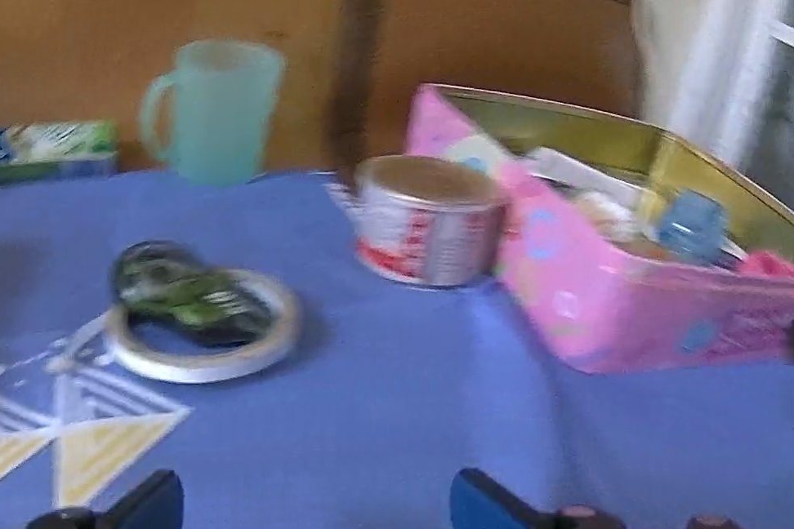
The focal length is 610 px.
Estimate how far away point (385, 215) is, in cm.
34.3
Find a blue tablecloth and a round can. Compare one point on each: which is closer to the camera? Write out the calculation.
Blue tablecloth: at (352, 415), depth ≈ 26.3 cm
Round can: at (430, 224), depth ≈ 33.2 cm
Depths: 26.3 < 33.2
Answer: blue tablecloth
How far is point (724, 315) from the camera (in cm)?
29.5
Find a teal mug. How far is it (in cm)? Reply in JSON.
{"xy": [213, 113], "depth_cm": 42.5}
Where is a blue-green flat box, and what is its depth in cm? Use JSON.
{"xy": [1, 154], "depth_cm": 41.7}
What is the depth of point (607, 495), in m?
0.236
